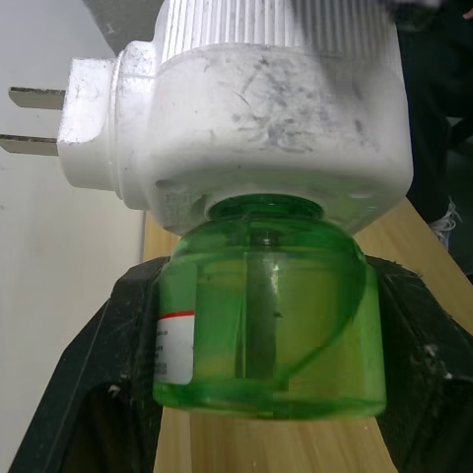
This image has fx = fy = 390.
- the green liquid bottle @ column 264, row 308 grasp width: 3.9 centimetres.
